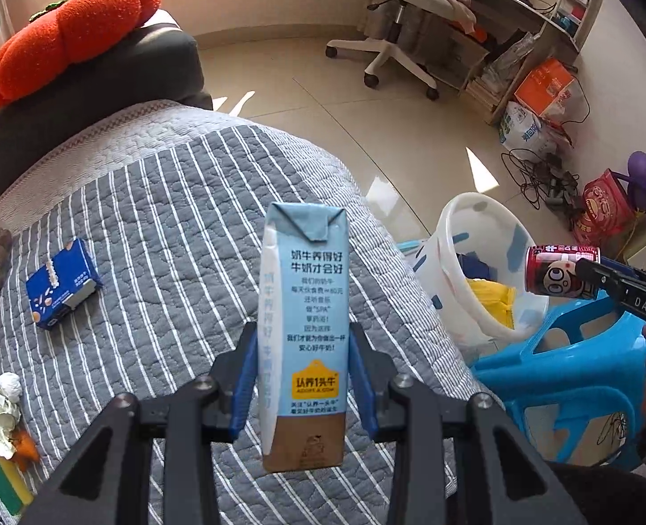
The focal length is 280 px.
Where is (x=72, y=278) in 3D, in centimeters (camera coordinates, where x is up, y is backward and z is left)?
(-1.6, -18.2, 23.9)

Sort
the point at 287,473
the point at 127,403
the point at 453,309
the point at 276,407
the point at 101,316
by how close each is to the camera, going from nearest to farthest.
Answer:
the point at 127,403
the point at 276,407
the point at 287,473
the point at 101,316
the point at 453,309

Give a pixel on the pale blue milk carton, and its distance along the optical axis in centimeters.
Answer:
(303, 334), 10.5 centimeters

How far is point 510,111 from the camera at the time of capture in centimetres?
95.2

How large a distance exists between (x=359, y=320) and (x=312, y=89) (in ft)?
3.106

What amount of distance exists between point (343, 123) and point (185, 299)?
30.88 inches

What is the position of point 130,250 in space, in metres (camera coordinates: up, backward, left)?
(0.013, -0.231, 0.196)

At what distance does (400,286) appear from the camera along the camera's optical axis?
0.873 ft

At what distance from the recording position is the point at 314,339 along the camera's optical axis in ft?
0.347

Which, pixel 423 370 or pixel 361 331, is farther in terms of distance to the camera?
pixel 423 370

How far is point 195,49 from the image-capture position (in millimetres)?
313

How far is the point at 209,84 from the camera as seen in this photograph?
0.821 meters

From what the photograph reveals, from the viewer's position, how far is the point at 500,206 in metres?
0.312

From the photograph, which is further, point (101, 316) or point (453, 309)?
point (453, 309)

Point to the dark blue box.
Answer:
(64, 289)

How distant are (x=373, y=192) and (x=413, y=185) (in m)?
0.142

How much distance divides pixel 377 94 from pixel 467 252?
2.839 ft

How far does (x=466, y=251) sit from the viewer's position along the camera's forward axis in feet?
1.281

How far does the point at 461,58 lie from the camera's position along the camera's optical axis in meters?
1.252

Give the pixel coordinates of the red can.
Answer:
[560,272]
